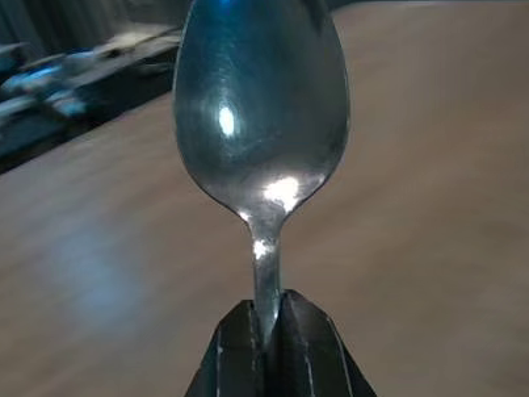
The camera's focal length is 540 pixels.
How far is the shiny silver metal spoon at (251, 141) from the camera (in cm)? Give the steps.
Real size ~ 3.8 cm
Opposite edges: (179, 148), (345, 132)
Apparent size = sqrt((345 - 179)**2 + (148 - 132)**2) = 167 px
Distance from the camera = focal length * real size / apparent size = 540 * 3.8 / 167 = 12.3 cm
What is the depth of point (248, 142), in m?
0.116
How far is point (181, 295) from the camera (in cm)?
33.8
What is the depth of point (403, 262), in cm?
30.8
